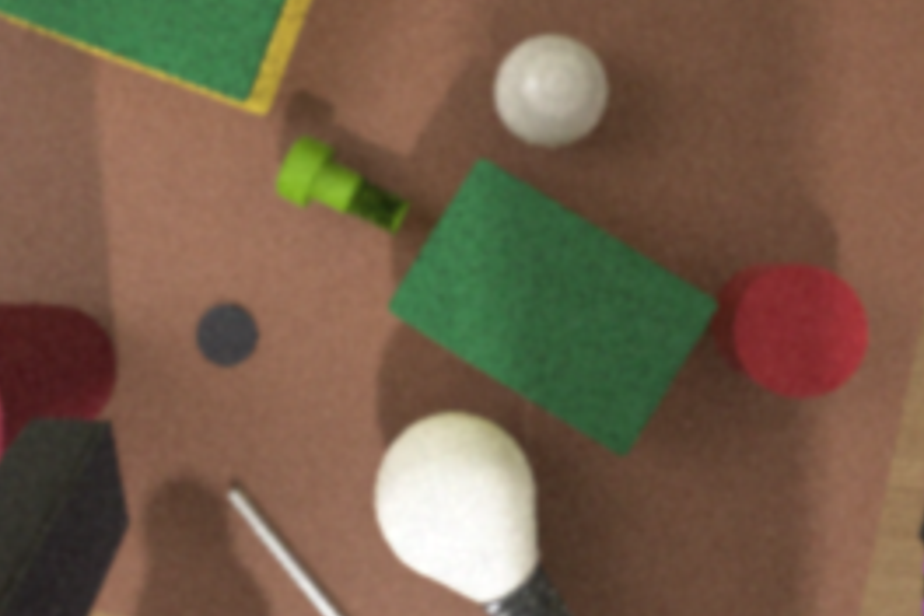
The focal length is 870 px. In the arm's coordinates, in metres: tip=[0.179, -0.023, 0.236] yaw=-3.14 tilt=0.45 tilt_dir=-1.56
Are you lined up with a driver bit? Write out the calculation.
Driver bit: at (292, 561)
Where the gripper would land: (476, 320)
Gap right in the image: about -0.066 m
Gap up in the image: about -0.094 m
Image right, in the arm's axes = (cos(yaw), sin(yaw)) = (cos(-3.14), sin(-3.14)) = (-1.000, -0.002)
Image up, in the arm's axes = (-sin(yaw), cos(yaw)) = (0.002, -1.000)
Move = gap right * image right + gap up * image up = -0.066 * (-1.000, -0.002) + (-0.094) * (0.002, -1.000) = (0.066, 0.094) m
Target = tip + move = (0.179, -0.023) + (0.066, 0.094) = (0.245, 0.071) m
Distance to move = sqrt(0.066^2 + 0.094^2) = 0.115 m
Lined up (within 0.02 m)? 0.115 >= 0.02, so no
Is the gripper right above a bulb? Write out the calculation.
Bulb: at (474, 526)
Where the gripper would land: (476, 320)
Gap right in the image: about 0.000 m
Gap up in the image: about -0.063 m
Image right, in the arm's axes = (cos(yaw), sin(yaw)) = (cos(-3.14), sin(-3.14)) = (-1.000, -0.002)
Image up, in the arm's axes = (-sin(yaw), cos(yaw)) = (0.002, -1.000)
Move = gap right * image right + gap up * image up = 0.000 * (-1.000, -0.002) + (-0.063) * (0.002, -1.000) = (0.000, 0.063) m
Target = tip + move = (0.179, -0.023) + (0.000, 0.063) = (0.179, 0.040) m
Distance to move = sqrt(0.000^2 + 0.063^2) = 0.063 m
Lined up (within 0.02 m)? 0.063 >= 0.02, so no
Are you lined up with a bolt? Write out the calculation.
Bolt: at (337, 187)
Where the gripper would land: (476, 320)
Gap right in the image: about -0.049 m
Gap up in the image: about 0.045 m
Image right, in the arm's axes = (cos(yaw), sin(yaw)) = (cos(-3.14), sin(-3.14)) = (-1.000, -0.002)
Image up, in the arm's axes = (-sin(yaw), cos(yaw)) = (0.002, -1.000)
Move = gap right * image right + gap up * image up = -0.049 * (-1.000, -0.002) + 0.045 * (0.002, -1.000) = (0.049, -0.045) m
Target = tip + move = (0.179, -0.023) + (0.049, -0.045) = (0.228, -0.068) m
Distance to move = sqrt(0.049^2 + (-0.045)^2) = 0.067 m
Lined up (within 0.02 m)? 0.067 >= 0.02, so no
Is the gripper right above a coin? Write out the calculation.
Coin: at (225, 334)
Where the gripper would land: (476, 320)
Gap right in the image: about -0.094 m
Gap up in the image: about -0.010 m
Image right, in the arm's axes = (cos(yaw), sin(yaw)) = (cos(-3.14), sin(-3.14)) = (-1.000, -0.002)
Image up, in the arm's axes = (-sin(yaw), cos(yaw)) = (0.002, -1.000)
Move = gap right * image right + gap up * image up = -0.094 * (-1.000, -0.002) + (-0.010) * (0.002, -1.000) = (0.094, 0.010) m
Target = tip + move = (0.179, -0.023) + (0.094, 0.010) = (0.273, -0.013) m
Distance to move = sqrt(0.094^2 + 0.010^2) = 0.095 m
Lined up (within 0.02 m)? 0.095 >= 0.02, so no
